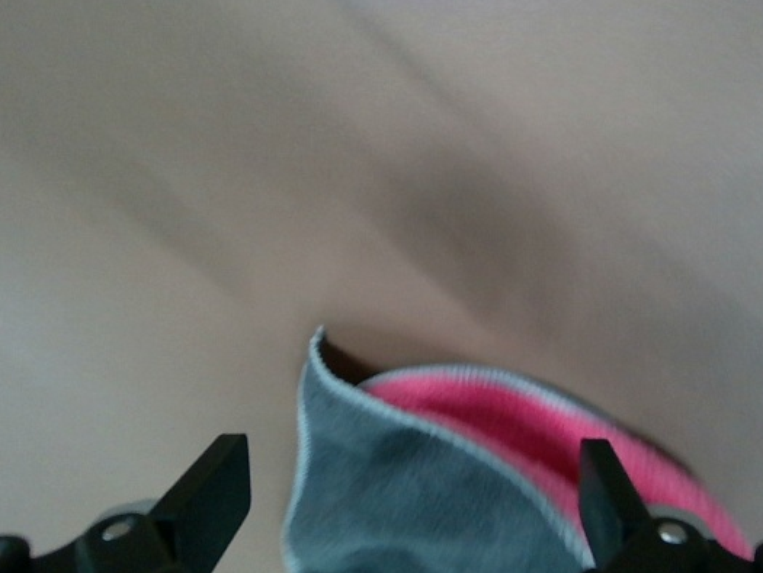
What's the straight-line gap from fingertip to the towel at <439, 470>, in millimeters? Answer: approximately 46 millimeters
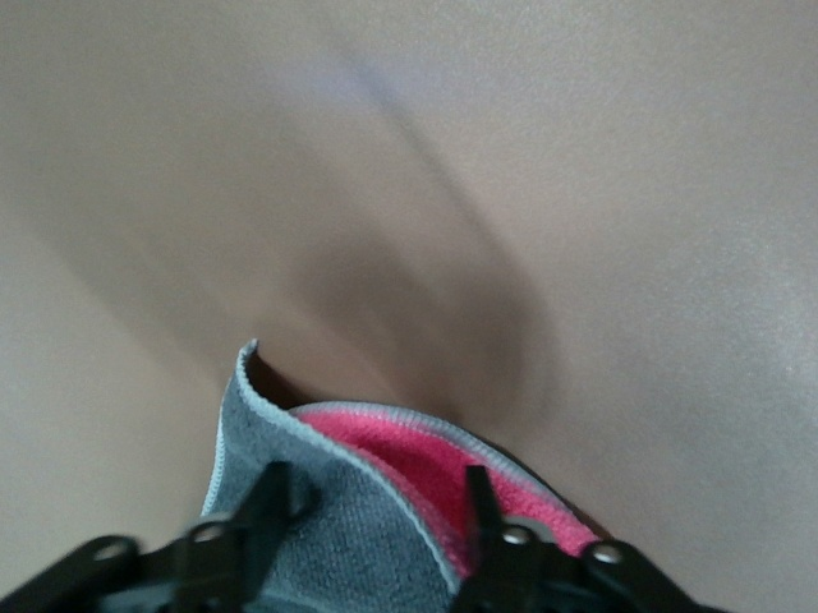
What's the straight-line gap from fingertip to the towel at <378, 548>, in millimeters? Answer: approximately 24 millimeters
